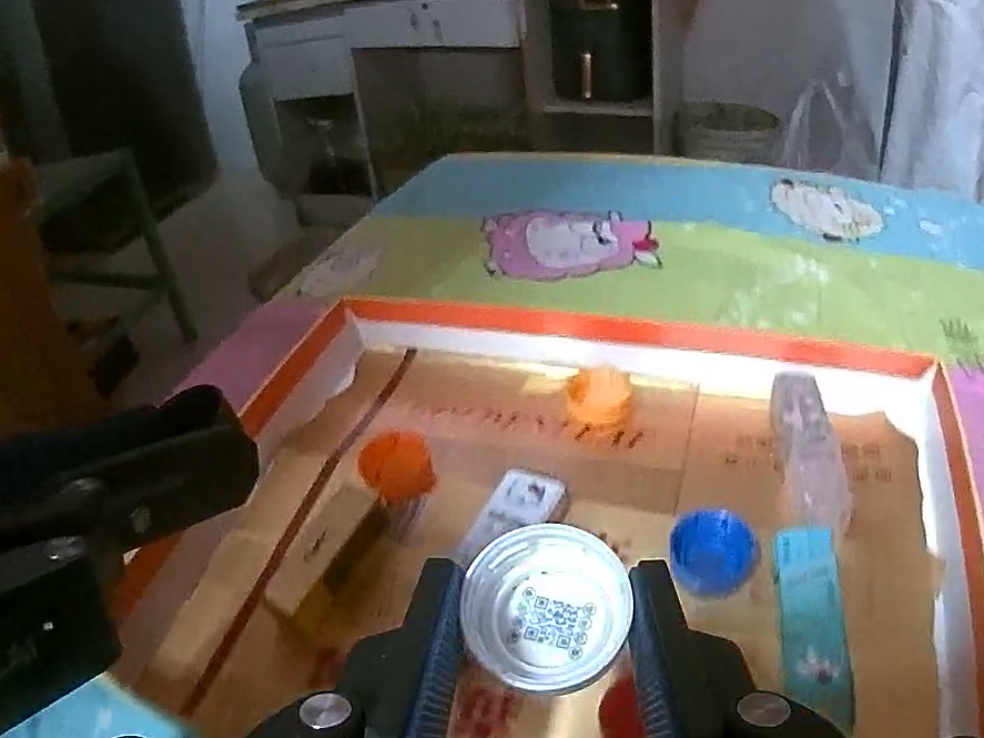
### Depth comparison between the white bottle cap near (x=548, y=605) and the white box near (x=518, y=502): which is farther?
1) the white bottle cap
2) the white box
2) the white box

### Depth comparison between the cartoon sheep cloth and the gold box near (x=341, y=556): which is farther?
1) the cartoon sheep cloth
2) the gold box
1) the cartoon sheep cloth

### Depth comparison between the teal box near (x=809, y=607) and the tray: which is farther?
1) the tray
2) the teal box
1) the tray

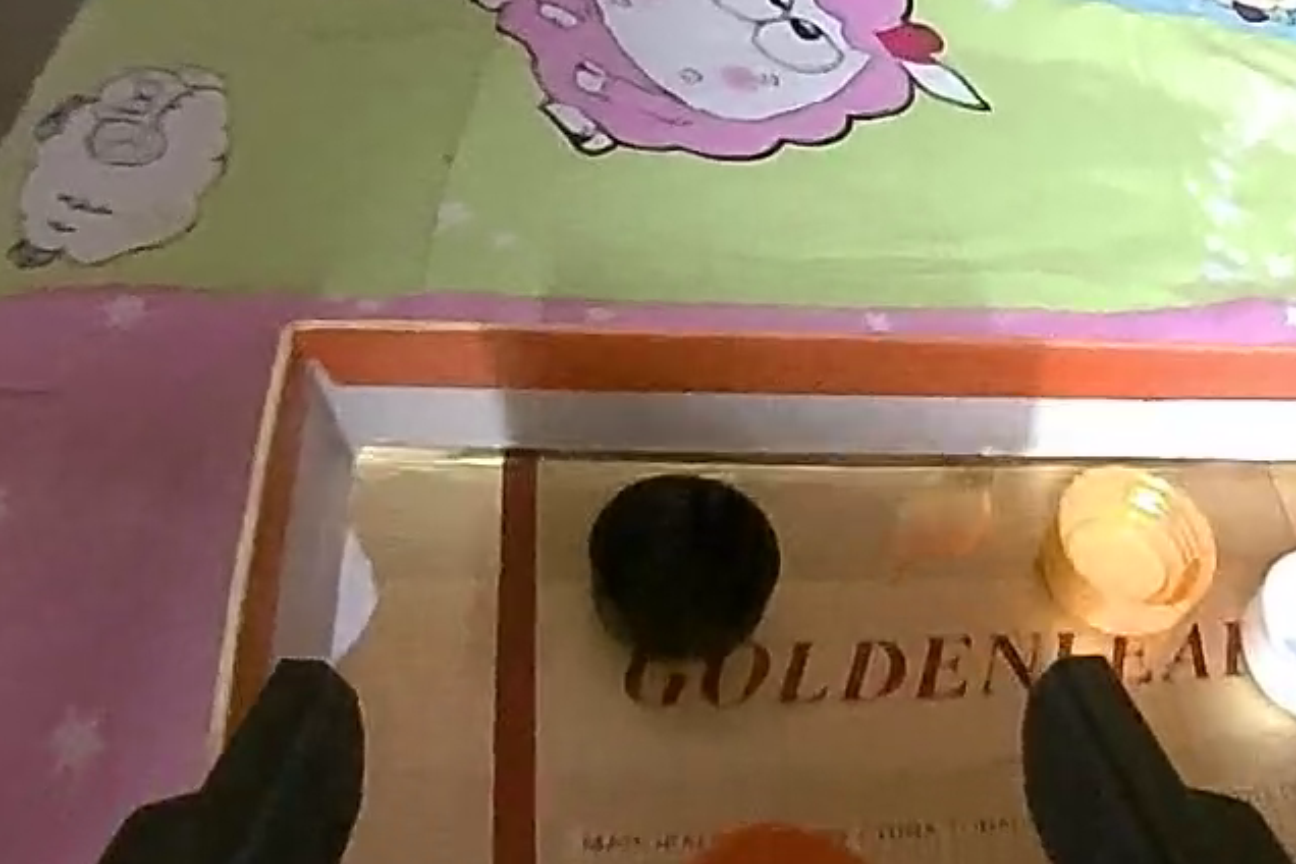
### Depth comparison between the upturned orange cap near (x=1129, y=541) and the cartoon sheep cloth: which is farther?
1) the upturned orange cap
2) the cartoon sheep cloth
2) the cartoon sheep cloth

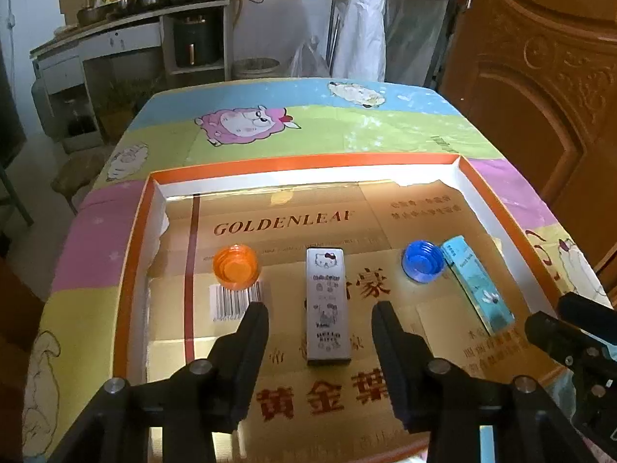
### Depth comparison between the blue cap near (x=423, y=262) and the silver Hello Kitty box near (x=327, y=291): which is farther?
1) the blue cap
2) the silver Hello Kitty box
1) the blue cap

